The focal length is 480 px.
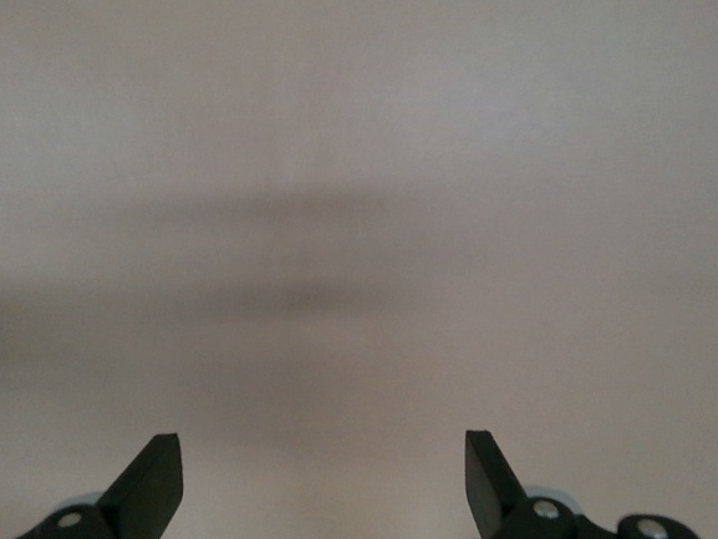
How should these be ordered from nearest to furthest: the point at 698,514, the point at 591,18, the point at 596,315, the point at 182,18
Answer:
the point at 591,18 → the point at 182,18 → the point at 596,315 → the point at 698,514

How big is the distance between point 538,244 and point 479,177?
3.62 inches

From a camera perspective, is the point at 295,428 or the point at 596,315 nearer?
the point at 596,315

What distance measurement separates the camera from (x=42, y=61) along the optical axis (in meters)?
0.497

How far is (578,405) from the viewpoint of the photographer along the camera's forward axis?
20.87 inches

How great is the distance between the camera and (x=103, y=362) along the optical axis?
22.73 inches

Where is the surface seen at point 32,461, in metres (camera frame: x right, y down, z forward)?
(-0.427, 0.251, 0.624)

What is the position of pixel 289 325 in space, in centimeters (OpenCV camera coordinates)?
(-7.8, 6.3, 54.2)

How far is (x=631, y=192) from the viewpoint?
1.544 ft

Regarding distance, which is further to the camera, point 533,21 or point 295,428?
point 295,428

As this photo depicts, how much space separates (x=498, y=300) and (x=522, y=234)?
7.4cm

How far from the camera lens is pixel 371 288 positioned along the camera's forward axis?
522mm

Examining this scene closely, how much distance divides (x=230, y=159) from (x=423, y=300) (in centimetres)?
25.3

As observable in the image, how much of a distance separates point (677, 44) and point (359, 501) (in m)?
0.589

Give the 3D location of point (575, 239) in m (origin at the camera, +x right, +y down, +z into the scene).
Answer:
(0.219, -0.030, 0.487)

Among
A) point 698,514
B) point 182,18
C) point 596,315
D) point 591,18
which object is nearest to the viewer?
point 591,18

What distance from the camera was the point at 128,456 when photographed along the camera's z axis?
0.605m

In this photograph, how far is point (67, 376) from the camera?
0.587m

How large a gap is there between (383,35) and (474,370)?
1.179 feet

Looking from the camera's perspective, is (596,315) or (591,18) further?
(596,315)

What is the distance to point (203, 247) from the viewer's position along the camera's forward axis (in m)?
0.529

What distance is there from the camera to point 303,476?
0.588 m

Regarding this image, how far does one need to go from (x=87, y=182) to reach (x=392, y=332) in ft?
1.230
